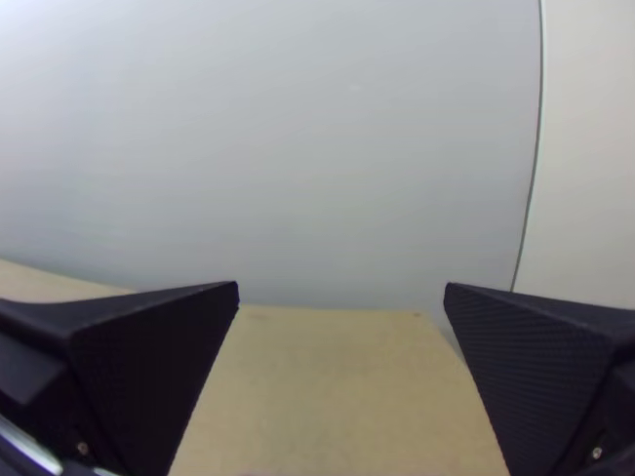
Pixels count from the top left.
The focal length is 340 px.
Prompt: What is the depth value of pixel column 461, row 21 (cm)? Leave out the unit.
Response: 52.9

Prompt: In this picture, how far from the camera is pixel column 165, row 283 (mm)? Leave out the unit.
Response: 626

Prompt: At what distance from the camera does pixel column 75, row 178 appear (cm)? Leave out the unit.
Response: 55.8

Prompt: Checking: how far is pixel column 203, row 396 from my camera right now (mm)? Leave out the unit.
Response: 362

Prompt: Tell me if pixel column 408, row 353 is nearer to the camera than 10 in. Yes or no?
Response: No

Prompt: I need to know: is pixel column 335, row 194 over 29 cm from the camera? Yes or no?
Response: Yes

